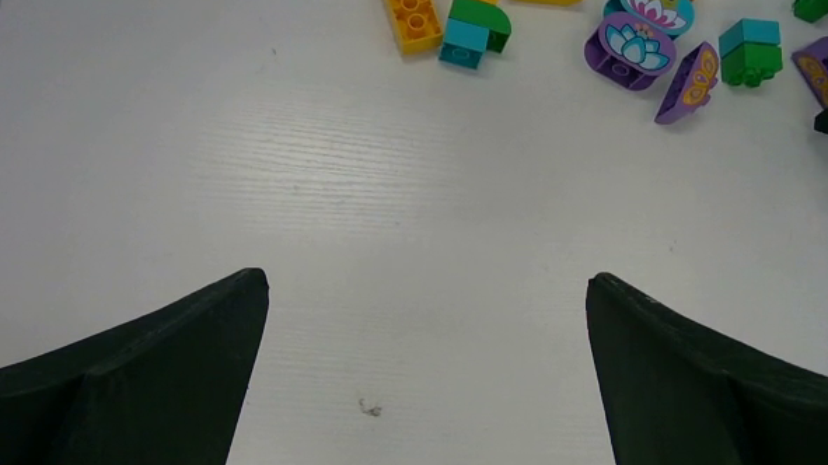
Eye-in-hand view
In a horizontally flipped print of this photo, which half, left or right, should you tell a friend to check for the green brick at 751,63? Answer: left
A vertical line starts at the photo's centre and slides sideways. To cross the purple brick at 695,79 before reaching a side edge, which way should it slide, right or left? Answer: right
